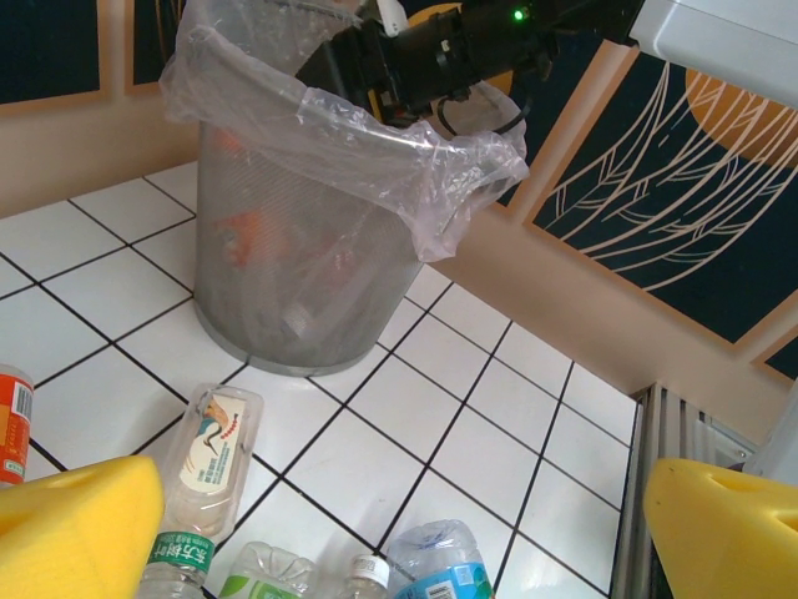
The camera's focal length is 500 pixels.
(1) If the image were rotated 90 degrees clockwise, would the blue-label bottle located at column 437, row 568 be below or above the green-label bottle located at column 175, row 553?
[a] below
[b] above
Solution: [a]
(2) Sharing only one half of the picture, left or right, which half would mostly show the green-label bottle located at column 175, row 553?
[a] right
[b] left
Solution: [b]
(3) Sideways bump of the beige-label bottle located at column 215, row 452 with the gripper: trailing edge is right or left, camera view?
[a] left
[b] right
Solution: [b]
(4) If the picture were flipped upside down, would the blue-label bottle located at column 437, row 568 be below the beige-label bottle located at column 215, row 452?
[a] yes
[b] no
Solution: [b]
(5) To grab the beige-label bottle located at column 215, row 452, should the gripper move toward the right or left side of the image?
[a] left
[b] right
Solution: [a]
